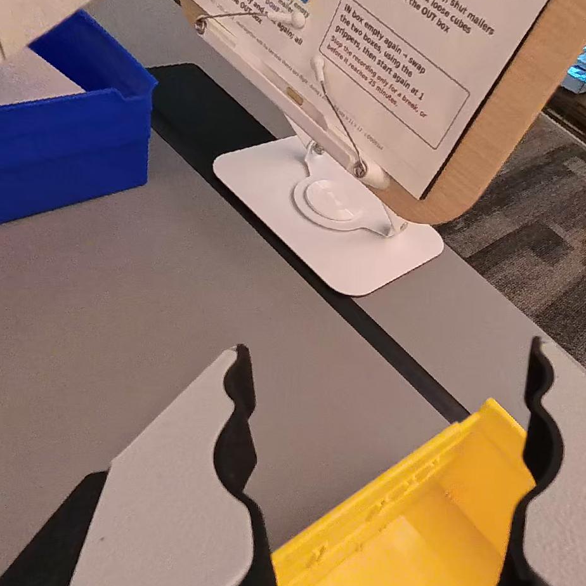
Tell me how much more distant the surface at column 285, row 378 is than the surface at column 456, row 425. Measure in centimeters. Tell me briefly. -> Roughly 13.2 centimeters.
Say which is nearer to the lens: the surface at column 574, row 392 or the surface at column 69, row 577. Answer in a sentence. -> The closer one is the surface at column 69, row 577.
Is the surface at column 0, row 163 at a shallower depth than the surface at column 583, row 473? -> No
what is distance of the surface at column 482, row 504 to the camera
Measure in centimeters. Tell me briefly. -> Somewhere near 33.5 centimeters.
